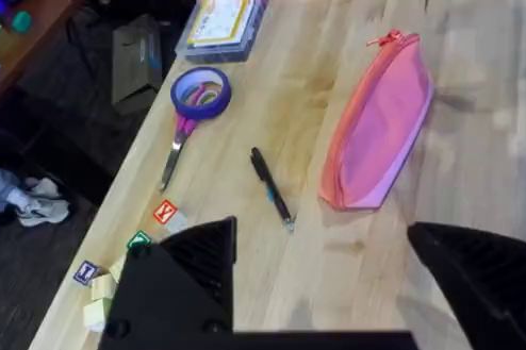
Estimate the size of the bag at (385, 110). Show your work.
True span ≈ 22.5 cm
Opposite edges: (343, 210), (418, 35)
Apparent span = √((418 - 343)² + (210 - 35)²) = 190 px
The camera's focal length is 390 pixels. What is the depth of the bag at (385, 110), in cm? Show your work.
Distance = focal length · true span / apparent span = 390 · 22.5 / 190 = 46.2 cm
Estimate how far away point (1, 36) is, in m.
1.420
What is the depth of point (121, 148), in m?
1.931
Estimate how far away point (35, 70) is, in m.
2.592
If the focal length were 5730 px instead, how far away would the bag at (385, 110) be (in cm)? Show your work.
Distance = focal length · true span / apparent span = 5730 · 22.5 / 190 = 678.6 cm
